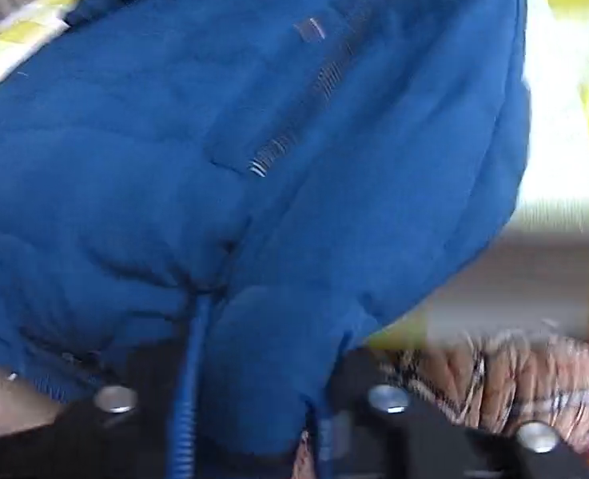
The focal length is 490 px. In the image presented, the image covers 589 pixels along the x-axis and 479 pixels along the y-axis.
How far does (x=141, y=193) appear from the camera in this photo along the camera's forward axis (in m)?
0.159

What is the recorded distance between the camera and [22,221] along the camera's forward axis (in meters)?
0.180

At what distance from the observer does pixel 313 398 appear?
0.280 ft

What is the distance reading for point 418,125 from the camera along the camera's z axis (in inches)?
4.60

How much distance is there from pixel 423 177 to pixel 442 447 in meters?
0.061

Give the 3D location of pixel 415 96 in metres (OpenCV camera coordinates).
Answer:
(0.032, -0.037, 0.123)

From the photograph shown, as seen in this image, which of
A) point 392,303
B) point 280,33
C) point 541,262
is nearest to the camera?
point 392,303

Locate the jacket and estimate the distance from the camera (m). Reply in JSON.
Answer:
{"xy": [223, 139], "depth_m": 0.160}

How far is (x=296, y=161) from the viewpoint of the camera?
0.134m

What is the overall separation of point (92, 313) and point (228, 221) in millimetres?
56

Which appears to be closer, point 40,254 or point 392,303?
point 392,303

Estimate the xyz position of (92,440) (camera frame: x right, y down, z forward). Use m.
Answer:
(-0.030, 0.031, 0.067)

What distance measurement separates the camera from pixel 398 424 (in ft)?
0.246

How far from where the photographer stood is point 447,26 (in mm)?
140

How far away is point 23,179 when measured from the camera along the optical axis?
0.627 ft

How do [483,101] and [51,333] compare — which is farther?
[51,333]

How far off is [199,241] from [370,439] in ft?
0.269

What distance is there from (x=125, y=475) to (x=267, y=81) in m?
0.145
